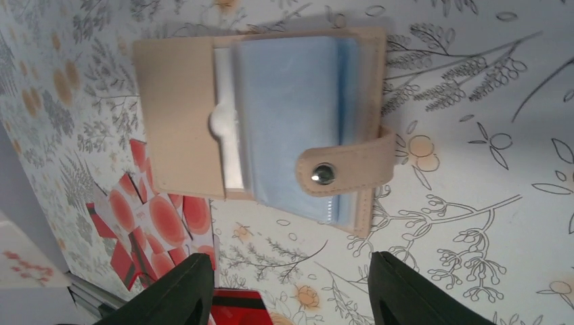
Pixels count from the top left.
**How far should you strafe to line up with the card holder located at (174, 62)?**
It's 75 mm left.

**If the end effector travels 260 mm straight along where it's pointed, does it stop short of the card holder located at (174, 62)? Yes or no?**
no

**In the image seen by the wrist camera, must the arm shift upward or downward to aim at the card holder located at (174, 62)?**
Up from the camera's view.

